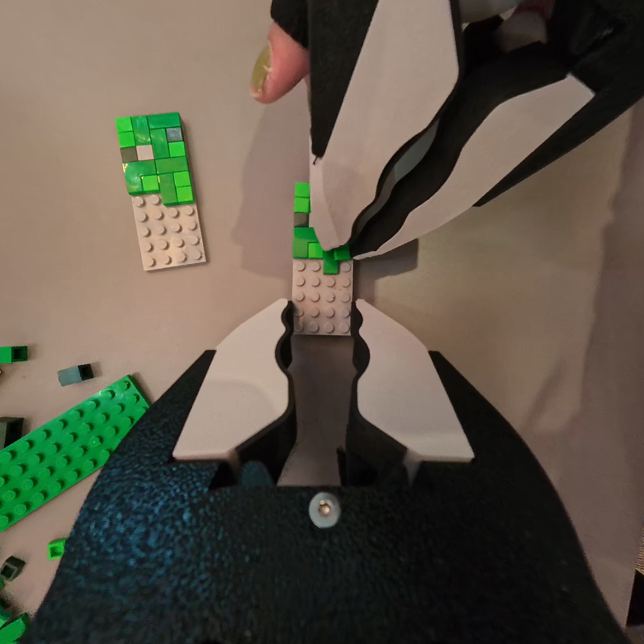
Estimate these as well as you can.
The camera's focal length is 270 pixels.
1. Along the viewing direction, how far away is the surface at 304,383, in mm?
I'd estimate 151 mm.
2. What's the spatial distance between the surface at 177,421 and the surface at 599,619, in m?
They're about 0.087 m apart.
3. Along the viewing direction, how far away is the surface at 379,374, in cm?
Looks like 8.5 cm.
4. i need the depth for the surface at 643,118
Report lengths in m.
About 0.173 m from the camera.
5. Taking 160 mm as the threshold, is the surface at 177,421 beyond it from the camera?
No
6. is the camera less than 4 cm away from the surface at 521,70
No
